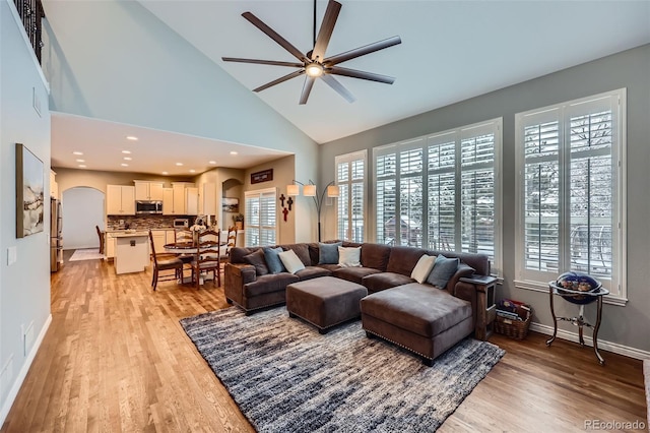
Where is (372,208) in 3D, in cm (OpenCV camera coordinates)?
(93, -15, 546)

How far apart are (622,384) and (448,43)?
149 inches

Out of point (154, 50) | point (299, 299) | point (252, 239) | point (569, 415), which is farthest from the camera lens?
point (252, 239)

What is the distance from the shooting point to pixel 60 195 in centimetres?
821

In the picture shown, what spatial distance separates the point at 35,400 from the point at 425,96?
543cm

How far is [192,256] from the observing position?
5.89 m

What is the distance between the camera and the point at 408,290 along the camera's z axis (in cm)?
339

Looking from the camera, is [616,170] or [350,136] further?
[350,136]

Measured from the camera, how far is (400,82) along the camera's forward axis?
161 inches

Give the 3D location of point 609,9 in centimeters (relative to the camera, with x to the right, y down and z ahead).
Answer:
(264, -191, 256)

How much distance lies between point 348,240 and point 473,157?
2.84 m

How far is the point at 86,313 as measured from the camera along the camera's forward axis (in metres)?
3.93

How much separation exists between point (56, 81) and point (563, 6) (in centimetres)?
593

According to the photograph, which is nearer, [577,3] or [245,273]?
[577,3]

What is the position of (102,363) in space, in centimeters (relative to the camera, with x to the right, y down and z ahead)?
(-216, 142, 268)

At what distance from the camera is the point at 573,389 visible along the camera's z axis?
2.29 metres

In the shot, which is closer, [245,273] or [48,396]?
[48,396]

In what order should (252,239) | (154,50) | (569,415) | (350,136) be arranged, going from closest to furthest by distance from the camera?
(569,415) → (154,50) → (350,136) → (252,239)

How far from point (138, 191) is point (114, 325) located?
6530mm

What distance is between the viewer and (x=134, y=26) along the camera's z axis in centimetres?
421

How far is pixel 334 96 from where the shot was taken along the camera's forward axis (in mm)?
4758

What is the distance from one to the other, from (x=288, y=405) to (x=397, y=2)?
405cm

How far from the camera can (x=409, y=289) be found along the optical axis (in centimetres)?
344
